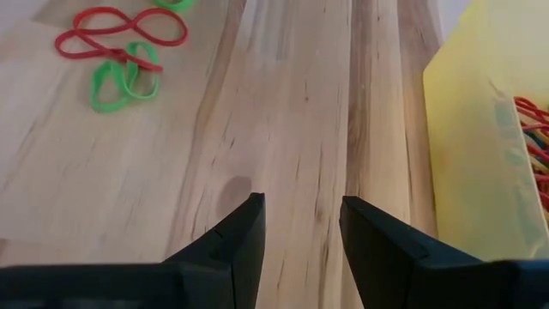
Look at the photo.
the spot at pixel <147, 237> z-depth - 5.5 in.
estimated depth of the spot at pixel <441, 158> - 7.2 in.
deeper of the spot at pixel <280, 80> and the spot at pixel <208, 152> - The spot at pixel <280, 80>.
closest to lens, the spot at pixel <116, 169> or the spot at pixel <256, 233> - The spot at pixel <256, 233>.
